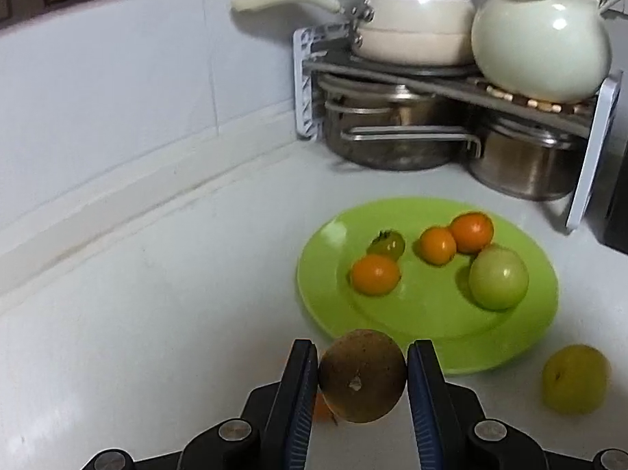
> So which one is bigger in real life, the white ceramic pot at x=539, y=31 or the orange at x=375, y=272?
white ceramic pot
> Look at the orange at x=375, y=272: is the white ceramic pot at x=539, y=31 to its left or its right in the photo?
right
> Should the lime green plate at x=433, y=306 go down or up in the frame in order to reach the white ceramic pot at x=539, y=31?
up
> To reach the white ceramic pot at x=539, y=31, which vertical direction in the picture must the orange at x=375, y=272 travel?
up
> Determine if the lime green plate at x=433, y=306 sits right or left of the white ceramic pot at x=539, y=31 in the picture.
left
